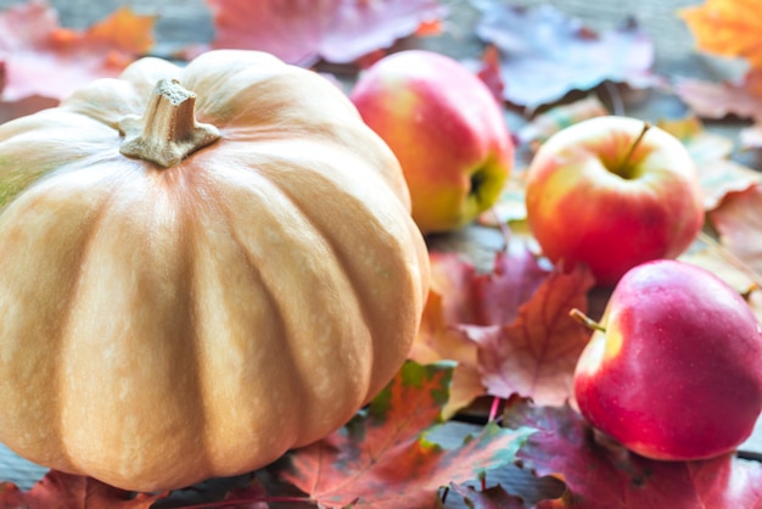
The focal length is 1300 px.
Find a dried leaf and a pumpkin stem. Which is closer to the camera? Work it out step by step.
Dried leaf: at (537, 342), depth ~ 52.6 cm
Pumpkin stem: at (166, 127), depth ~ 44.7 cm
Depths: 44.7 < 52.6
Closer to the camera: pumpkin stem
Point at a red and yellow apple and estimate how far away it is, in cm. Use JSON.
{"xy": [437, 133], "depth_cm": 57.3}
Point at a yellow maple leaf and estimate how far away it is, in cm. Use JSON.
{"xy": [125, 31], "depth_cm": 68.2}
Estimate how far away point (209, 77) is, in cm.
48.5
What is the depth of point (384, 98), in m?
0.58
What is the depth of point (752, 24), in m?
0.67
